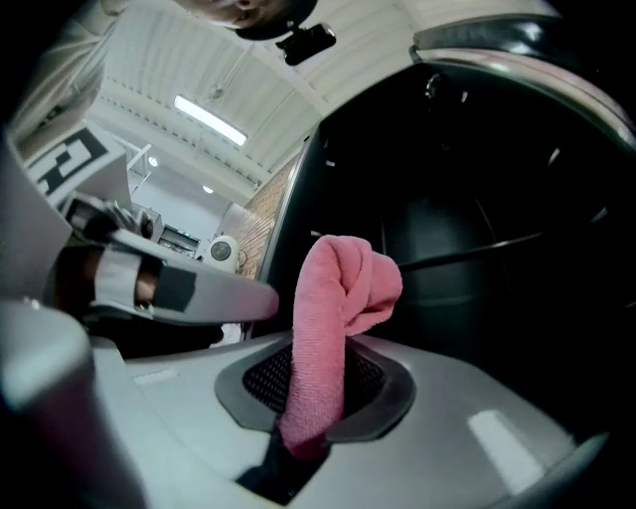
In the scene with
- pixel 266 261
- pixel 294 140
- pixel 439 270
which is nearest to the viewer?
pixel 266 261

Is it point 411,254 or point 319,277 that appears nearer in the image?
point 319,277

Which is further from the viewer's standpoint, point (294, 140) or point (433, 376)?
point (294, 140)

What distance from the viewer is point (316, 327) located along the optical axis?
0.073 meters

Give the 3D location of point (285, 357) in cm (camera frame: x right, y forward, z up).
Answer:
(-1.9, 7.6, -5.8)

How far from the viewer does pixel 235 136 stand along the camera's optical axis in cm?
152.1

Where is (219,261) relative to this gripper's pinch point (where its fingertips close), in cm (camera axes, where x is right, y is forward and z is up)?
(-83.9, 102.6, 0.3)

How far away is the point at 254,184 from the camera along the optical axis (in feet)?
9.105

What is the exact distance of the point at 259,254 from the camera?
3.926ft

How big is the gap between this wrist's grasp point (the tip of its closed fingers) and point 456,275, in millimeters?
345

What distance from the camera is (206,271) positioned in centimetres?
6.5

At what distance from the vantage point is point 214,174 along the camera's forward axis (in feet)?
7.319

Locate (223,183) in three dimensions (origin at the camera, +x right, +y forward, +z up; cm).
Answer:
(-178.7, 235.4, 135.6)

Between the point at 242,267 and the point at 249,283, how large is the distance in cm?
150.7

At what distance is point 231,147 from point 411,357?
317.0 centimetres

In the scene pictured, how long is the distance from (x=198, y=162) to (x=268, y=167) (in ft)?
4.408

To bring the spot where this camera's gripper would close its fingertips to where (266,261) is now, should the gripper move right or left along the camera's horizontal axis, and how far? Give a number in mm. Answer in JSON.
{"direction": "left", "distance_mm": 52}

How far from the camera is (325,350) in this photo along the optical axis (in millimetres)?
68

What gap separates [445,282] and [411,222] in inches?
7.50

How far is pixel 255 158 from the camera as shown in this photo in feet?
7.544

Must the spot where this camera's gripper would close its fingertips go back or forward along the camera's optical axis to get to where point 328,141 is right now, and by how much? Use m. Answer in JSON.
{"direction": "forward", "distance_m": 0.225}

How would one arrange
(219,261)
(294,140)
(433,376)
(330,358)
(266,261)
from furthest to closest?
(294,140) > (219,261) > (266,261) > (330,358) > (433,376)

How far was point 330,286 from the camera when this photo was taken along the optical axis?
8.6cm

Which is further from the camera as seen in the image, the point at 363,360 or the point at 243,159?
the point at 243,159

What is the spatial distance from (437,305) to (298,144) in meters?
2.627

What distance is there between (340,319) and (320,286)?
0.071ft

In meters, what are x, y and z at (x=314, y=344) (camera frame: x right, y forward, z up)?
(-0.002, 0.069, -0.044)
